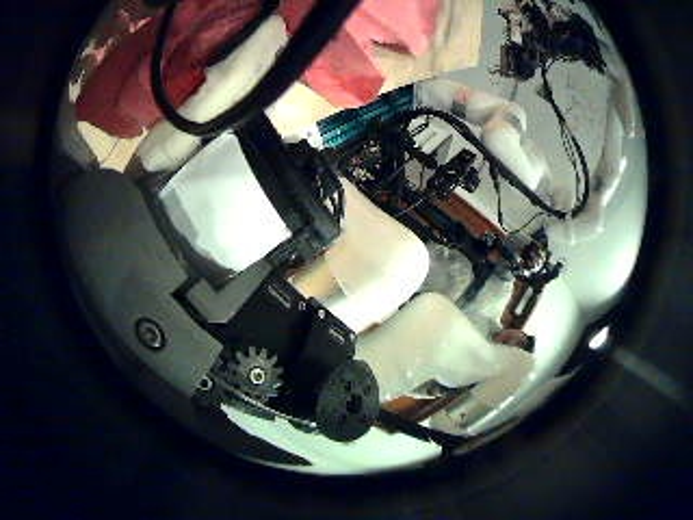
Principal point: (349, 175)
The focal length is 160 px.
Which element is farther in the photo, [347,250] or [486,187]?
[486,187]

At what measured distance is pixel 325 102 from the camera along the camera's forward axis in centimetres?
27.0

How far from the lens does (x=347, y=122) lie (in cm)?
38.7

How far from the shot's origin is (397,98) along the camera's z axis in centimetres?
43.3

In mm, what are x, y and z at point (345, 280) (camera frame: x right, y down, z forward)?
(-3, 91, 127)

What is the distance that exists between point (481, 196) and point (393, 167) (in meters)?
1.18

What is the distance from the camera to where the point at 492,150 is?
0.940 ft

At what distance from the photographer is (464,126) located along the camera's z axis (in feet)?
1.16

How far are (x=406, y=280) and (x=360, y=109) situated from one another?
0.37 metres

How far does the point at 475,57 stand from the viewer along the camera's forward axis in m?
0.45

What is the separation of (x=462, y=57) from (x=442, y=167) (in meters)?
0.47

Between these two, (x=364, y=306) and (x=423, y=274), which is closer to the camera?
(x=364, y=306)

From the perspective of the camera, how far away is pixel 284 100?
22.8 cm

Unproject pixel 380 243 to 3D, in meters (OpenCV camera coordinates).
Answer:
(0.029, 0.064, 0.146)

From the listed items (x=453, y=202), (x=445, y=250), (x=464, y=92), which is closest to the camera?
(x=464, y=92)

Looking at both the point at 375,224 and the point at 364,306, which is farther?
the point at 375,224

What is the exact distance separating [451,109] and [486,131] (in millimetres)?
134

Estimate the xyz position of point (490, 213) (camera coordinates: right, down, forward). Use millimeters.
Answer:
(1296, 347, 1178)

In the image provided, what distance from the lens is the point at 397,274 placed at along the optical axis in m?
0.13

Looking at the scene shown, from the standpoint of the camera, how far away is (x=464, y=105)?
350 millimetres

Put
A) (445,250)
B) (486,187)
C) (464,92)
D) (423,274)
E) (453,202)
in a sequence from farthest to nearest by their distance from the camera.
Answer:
(453,202), (486,187), (445,250), (464,92), (423,274)

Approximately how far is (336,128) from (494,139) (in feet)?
1.19

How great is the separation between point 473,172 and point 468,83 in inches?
43.50
